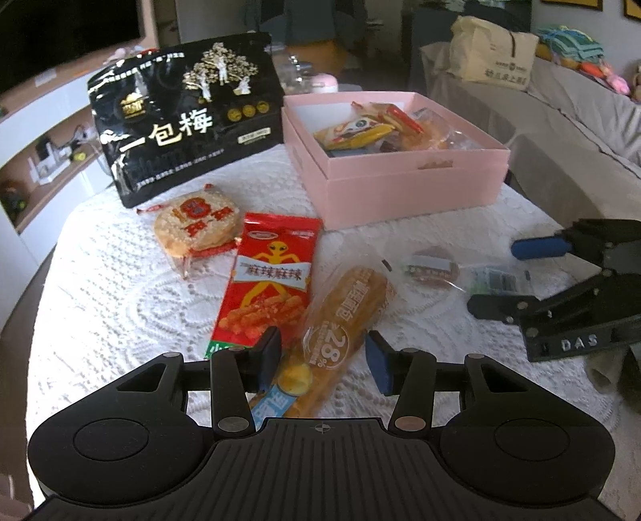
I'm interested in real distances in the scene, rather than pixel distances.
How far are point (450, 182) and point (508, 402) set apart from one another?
225 mm

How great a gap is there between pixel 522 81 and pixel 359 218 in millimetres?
1839

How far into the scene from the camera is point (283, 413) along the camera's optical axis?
13.0 cm

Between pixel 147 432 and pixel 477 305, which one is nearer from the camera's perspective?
pixel 147 432

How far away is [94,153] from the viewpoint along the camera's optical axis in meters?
1.349

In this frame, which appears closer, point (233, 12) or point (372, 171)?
point (372, 171)

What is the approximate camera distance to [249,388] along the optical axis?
0.093 m

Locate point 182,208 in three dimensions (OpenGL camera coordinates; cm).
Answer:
(-12.6, 4.9, -24.9)

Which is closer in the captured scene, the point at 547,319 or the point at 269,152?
the point at 547,319

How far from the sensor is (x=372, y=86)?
2.685m

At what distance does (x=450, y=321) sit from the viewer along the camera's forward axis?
191 millimetres

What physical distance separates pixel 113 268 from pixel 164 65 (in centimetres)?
22.5

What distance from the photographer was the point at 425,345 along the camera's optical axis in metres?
0.180

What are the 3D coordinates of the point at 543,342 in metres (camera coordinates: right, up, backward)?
(0.122, -0.044, -0.129)

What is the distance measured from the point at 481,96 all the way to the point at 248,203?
137.3 centimetres

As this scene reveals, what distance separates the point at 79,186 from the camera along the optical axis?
1263 mm

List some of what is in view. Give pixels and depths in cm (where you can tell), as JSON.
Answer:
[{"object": "sofa", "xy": [581, 120]}, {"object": "long bread stick packet", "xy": [341, 325]}, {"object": "white lace tablecloth", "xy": [100, 301]}, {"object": "red spicy-strip packet", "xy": [269, 281], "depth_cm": 20.5}, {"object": "pink box", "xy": [401, 188], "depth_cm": 23.8}, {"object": "big black plum bag", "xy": [184, 120], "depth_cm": 29.1}]

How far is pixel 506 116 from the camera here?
91.0 centimetres
